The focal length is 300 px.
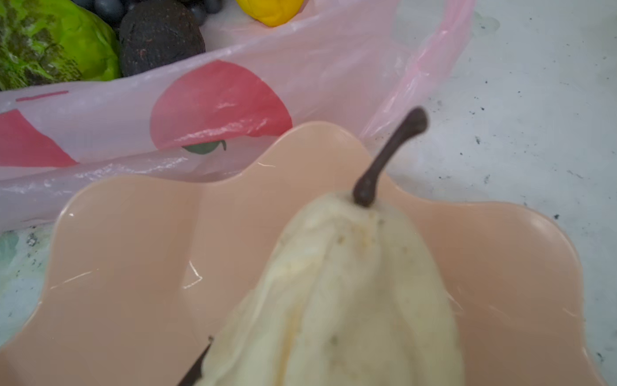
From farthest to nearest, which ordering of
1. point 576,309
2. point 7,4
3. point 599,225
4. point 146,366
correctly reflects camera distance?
point 599,225, point 7,4, point 146,366, point 576,309

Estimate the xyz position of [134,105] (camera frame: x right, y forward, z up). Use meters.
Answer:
(-0.068, 0.115, 0.032)

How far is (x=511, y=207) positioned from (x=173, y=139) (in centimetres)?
14.1

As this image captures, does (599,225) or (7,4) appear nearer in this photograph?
(7,4)

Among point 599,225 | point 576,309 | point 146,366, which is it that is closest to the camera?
point 576,309

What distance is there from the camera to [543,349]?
11.3cm

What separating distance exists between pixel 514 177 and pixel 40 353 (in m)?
0.263

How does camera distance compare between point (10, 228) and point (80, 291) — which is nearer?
point (80, 291)

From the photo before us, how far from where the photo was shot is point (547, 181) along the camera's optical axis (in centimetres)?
20.1

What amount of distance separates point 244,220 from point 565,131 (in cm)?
24.2

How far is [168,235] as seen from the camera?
131mm

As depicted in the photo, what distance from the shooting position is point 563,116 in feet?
0.737

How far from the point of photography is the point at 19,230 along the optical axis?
0.582ft

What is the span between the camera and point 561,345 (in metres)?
0.110

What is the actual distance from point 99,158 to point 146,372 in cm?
8.9

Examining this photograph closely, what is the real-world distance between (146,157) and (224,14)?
7.08 inches

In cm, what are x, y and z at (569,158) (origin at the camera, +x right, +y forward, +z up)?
(18.6, 20.9, 2.3)

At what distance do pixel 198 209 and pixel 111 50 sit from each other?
133 millimetres

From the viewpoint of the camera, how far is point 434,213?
12.8 cm

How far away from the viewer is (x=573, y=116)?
8.86 inches

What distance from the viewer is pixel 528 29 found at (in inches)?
10.49

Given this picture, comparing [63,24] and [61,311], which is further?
[63,24]

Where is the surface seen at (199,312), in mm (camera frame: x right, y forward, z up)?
(-52, 143, -53)
